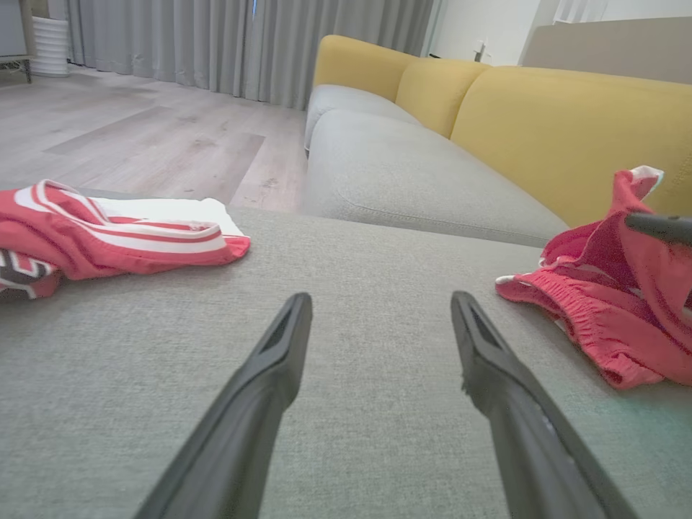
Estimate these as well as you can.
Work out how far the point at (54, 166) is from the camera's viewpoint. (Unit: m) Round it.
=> 1.3 metres
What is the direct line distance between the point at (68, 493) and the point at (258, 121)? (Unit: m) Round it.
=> 2.8 metres
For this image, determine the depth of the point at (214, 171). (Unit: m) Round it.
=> 1.6 metres
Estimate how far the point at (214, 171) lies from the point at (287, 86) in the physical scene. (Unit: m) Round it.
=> 2.2 metres
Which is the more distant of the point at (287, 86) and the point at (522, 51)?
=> the point at (287, 86)
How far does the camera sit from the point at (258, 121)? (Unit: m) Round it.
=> 2.6 metres
